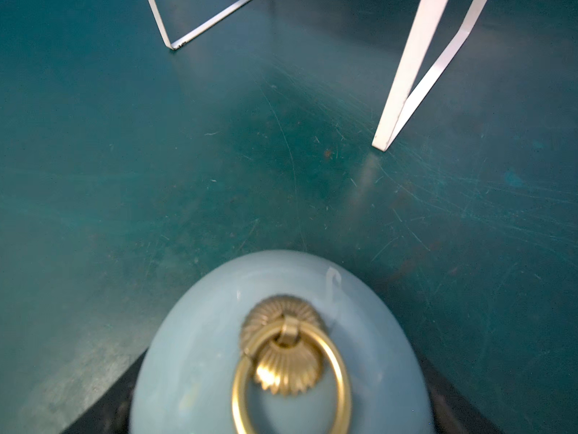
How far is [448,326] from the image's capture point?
15.9 cm

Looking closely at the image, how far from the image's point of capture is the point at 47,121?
24.6 centimetres

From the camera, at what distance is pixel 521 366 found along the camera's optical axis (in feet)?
0.494

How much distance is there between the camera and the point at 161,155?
223mm

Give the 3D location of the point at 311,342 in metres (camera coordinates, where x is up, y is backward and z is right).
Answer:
(-0.029, -0.062, 0.005)

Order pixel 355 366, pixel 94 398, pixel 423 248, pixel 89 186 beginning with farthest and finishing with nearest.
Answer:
pixel 89 186 → pixel 423 248 → pixel 94 398 → pixel 355 366

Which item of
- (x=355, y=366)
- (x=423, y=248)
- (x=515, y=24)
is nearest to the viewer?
(x=355, y=366)

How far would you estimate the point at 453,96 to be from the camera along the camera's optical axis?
254 mm

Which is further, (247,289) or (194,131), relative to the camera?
(194,131)

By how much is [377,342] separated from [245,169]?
174 millimetres

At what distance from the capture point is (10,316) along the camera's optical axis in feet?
0.510

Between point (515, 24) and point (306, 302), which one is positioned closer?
point (306, 302)

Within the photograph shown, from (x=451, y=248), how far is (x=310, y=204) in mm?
103

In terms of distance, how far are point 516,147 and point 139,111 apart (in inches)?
14.24

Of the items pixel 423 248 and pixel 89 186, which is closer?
pixel 423 248

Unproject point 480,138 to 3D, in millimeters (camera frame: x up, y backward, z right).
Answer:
(65, -228, 168)

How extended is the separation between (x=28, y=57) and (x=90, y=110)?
0.594 feet

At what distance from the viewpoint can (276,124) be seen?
240mm

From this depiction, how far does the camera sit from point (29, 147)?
0.748 ft

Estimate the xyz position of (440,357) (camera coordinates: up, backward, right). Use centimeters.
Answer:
(-7.5, -15.2, 8.7)

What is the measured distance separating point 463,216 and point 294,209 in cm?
12.6

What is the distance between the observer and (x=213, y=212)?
0.638 feet

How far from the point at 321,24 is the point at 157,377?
0.394m
